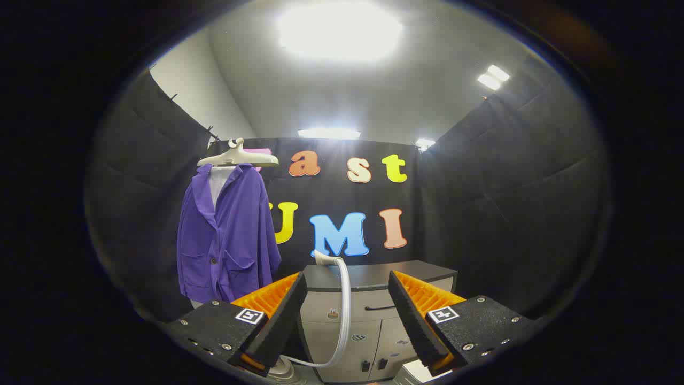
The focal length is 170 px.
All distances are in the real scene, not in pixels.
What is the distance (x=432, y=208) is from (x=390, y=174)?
1.387ft

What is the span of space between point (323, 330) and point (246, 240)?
0.397 meters

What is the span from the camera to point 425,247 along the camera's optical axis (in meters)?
0.989

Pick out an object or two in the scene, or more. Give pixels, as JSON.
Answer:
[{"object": "steamer hose", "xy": [344, 305]}, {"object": "hanger", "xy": [238, 157]}]

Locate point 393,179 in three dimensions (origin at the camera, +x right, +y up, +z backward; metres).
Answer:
(0.333, 0.163, -1.243)

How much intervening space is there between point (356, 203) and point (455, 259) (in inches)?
29.14

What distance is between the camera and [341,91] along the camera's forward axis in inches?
85.35

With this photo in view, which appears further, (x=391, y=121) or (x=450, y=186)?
(x=391, y=121)

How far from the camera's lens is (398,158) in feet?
4.363

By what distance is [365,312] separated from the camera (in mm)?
409

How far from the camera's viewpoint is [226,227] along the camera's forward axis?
439 millimetres

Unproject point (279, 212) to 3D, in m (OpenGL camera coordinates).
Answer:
(-0.442, -0.094, -1.073)

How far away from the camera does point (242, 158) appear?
583 millimetres

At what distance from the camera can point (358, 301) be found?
42.1cm

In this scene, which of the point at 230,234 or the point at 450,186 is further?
the point at 450,186

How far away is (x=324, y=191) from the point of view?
1175 mm

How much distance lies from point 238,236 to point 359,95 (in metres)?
2.711

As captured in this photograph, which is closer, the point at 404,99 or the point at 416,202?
the point at 416,202
